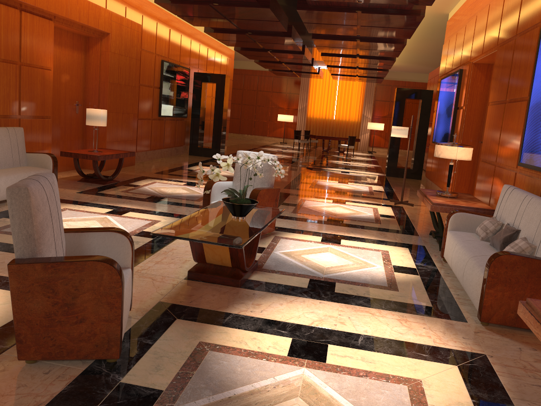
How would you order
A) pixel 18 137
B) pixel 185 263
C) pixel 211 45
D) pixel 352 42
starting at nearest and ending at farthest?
pixel 185 263 → pixel 18 137 → pixel 352 42 → pixel 211 45

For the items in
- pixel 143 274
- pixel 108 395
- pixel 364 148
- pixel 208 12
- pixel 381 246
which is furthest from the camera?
pixel 364 148

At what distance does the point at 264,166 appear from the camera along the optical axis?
5655 millimetres

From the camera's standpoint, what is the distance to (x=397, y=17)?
26.5 feet

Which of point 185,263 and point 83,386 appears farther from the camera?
point 185,263

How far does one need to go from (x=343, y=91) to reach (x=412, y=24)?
16145 mm

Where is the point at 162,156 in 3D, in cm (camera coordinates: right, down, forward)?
(-298, -77, 1290)

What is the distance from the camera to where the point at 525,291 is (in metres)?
3.43

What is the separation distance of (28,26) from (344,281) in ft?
20.3

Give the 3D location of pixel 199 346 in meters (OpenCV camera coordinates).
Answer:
(-0.43, 0.99, 2.87)

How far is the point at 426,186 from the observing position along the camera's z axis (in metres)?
11.5

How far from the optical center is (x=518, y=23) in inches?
229

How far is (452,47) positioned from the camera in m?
9.94

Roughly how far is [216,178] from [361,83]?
2139 cm

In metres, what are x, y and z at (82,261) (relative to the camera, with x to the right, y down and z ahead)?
(-0.98, 0.40, 2.45)

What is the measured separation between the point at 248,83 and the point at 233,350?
23.5 meters

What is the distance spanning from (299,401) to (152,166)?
9247mm

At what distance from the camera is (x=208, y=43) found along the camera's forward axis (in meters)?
15.6

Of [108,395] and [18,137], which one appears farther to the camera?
[18,137]

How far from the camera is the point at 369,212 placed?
7.67 meters

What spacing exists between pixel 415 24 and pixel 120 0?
19.6ft

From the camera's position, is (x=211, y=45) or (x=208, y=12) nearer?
(x=208, y=12)

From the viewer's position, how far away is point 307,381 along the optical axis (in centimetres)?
259
